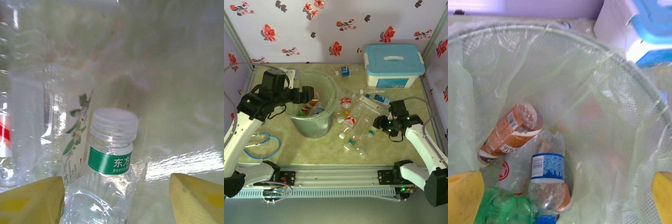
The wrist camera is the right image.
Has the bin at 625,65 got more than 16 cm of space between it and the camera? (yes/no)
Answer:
yes
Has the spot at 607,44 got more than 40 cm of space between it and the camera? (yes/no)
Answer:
no
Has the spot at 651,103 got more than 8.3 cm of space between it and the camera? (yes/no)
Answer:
yes
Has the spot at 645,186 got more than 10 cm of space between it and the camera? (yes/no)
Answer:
yes
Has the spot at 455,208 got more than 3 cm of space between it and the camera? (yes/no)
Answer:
yes
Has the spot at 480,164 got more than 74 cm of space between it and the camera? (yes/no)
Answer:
no
